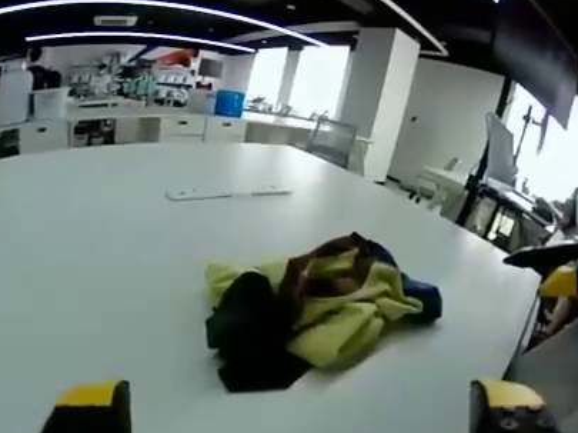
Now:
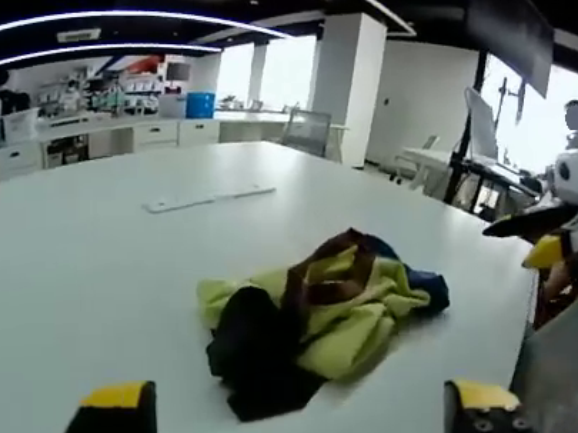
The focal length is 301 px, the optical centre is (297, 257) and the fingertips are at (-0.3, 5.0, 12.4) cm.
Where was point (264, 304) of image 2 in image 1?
[263, 290]
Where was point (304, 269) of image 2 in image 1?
[305, 263]
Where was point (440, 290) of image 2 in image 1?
[433, 301]
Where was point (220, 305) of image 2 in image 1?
[224, 286]
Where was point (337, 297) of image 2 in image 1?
[332, 292]
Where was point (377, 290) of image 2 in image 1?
[371, 291]
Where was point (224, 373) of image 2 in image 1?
[220, 347]
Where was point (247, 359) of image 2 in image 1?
[242, 338]
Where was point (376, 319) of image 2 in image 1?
[365, 317]
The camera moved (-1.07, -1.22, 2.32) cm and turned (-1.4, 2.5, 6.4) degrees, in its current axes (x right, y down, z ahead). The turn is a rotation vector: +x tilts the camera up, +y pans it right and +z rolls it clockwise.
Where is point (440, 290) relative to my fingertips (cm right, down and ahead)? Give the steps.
Match in image 1: (433, 301)
Lens distortion: large, but it mostly cancels out here
Corrected for the turn = (433, 301) rotated by (1.4, -2.5, -6.4) degrees = (421, 278)
Parallax in x = 421 - 440 = -19 px
Pixels from centre = 421 - 297 = 124 px
Depth = (focal length * move right - pixels from centre * move ahead) / parallax = (301 * (-1.07) - 124 * 2.32) / (-19) = (-322.07 - 287.68) / (-19) = -609.75 / (-19) = 32.1 cm
Right of the camera ≈ 16.7 cm
Down from the camera ≈ 3.9 cm
Offset = (right, down, depth) - fingertips = (16.7, 3.9, 32.1) - (-0.3, 5.0, 12.4) = (17.0, -1.1, 19.7) cm
If I closed now, would that point be between the fingertips? no
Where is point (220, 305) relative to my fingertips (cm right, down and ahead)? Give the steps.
Match in image 1: (224, 286)
Lens distortion: small
Corrected for the turn = (224, 286) rotated by (1.4, -2.5, -6.4) degrees = (213, 288)
Parallax in y = 288 - 305 = -17 px
Pixels from centre = 288 - 257 = 31 px
Depth = (focal length * move down - pixels from centre * move ahead) / parallax = (301 * (-1.22) - 31 * 2.32) / (-17) = (-367.22 - 71.92) / (-17) = -439.14 / (-17) = 25.8 cm
Right of the camera ≈ -6.8 cm
Down from the camera ≈ 4.2 cm
Offset = (right, down, depth) - fingertips = (-6.8, 4.2, 25.8) - (-0.3, 5.0, 12.4) = (-6.5, -0.8, 13.4) cm
If I closed now, would that point be between the fingertips? no
